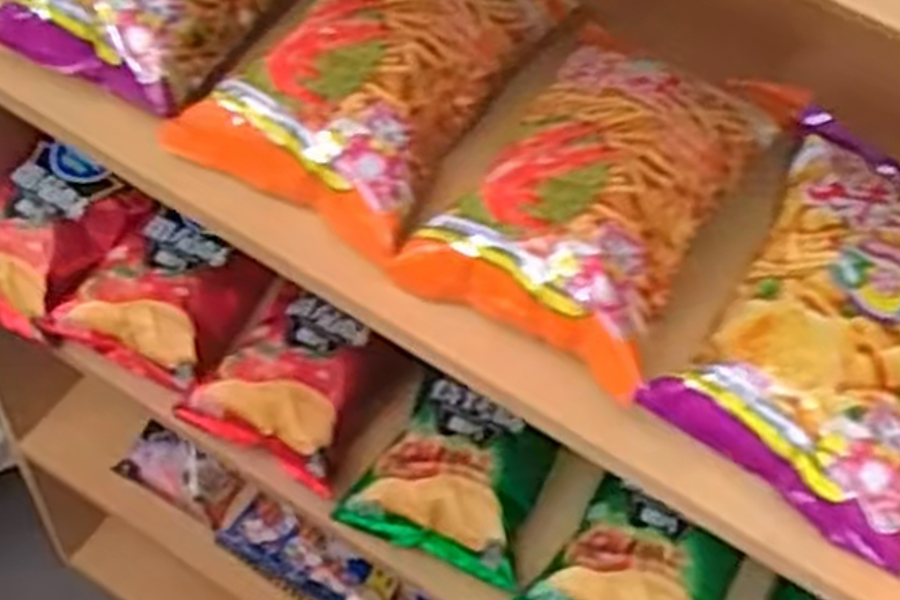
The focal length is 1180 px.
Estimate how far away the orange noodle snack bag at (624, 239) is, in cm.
64.1
